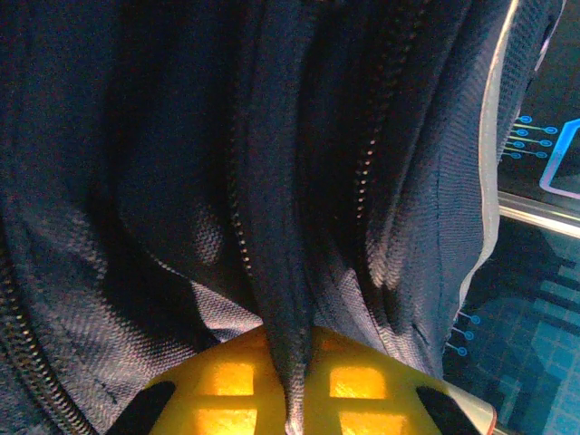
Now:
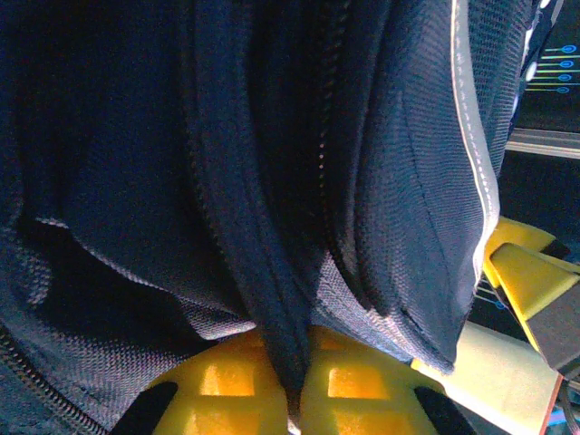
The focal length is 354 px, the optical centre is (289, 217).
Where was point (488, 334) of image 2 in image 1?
hidden
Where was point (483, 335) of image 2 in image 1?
hidden
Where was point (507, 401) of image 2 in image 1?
out of view
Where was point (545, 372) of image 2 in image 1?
[478, 421]
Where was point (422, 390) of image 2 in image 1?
on the gripper
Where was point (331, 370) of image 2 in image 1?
moved
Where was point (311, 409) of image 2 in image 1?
on the gripper
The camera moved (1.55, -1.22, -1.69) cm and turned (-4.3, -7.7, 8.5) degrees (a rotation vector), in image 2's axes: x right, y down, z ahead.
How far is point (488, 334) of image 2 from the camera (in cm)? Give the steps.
In image 1: hidden, so can't triangulate
Depth ≈ 61.3 cm
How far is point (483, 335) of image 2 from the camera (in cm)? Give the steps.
In image 1: hidden, so can't triangulate
Depth ≈ 61.0 cm
